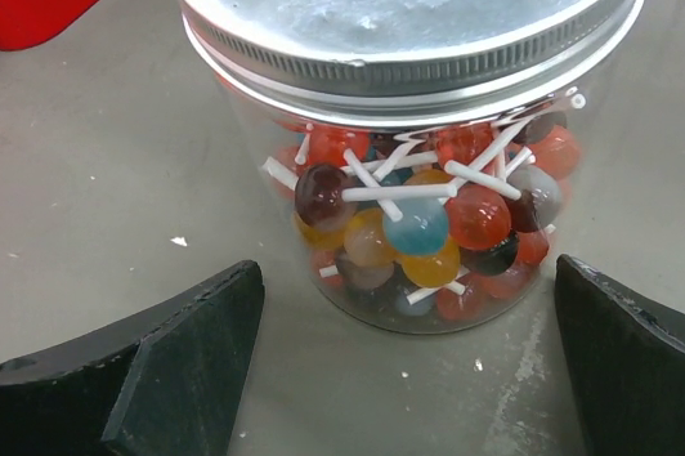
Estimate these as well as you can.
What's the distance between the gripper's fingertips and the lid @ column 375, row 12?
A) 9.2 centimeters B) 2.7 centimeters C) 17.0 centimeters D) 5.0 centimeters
A
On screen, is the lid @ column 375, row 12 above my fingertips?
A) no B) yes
B
